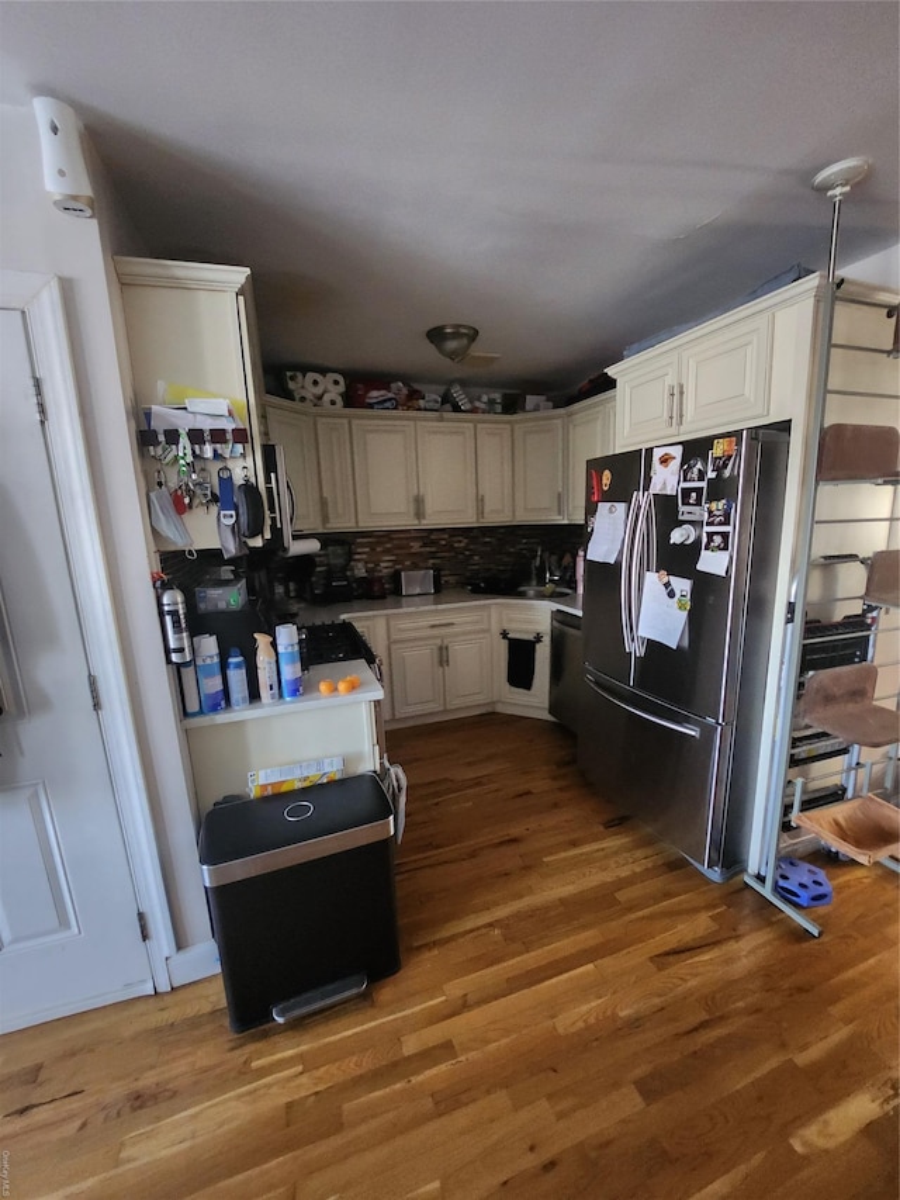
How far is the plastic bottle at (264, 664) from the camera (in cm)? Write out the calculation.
Endpoints: (263, 633), (269, 703)
Actual size ≈ 22.4 cm
Size in pixels = √((269 − 263)² + (703 − 633)²) = 70 px
Focal length ≈ 480 px
Depth = focal length × actual size / size in pixels = 480 × 22.4 / 70 = 153.6 cm
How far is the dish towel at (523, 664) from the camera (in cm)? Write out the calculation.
Endpoints: (522, 637), (517, 689)
Actual size ≈ 35.9 cm
Size in pixels = √((522 − 517)² + (689 − 637)²) = 52 px
Depth = focal length × actual size / size in pixels = 480 × 35.9 / 52 = 331.4 cm
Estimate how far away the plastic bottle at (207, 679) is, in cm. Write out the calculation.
Endpoints: (204, 634), (214, 713)
Actual size ≈ 24.3 cm
Size in pixels = √((214 − 204)² + (713 − 634)²) = 80 px
Depth = focal length × actual size / size in pixels = 480 × 24.3 / 80 = 145.8 cm
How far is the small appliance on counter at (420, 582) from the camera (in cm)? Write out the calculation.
Endpoints: (395, 584), (440, 581)
Actual size ≈ 33.9 cm
Size in pixels = √((440 − 395)² + (584 − 581)²) = 45 px
Depth = focal length × actual size / size in pixels = 480 × 33.9 / 45 = 361.6 cm
